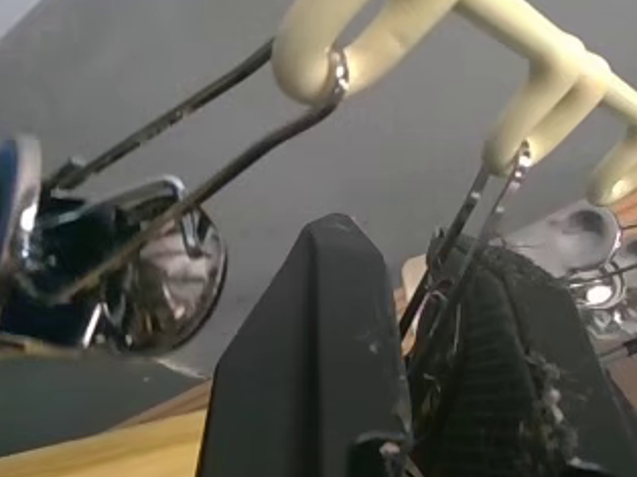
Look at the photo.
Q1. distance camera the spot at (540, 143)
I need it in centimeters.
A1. 12.9 centimeters.

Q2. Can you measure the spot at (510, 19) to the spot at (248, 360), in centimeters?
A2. 6.8 centimeters.

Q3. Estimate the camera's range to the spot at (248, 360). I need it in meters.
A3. 0.071 meters.

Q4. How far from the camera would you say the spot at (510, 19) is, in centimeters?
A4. 11.2 centimeters.

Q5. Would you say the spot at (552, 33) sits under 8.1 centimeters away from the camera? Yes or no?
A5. No.

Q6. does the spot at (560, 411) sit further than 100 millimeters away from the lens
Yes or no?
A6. No.

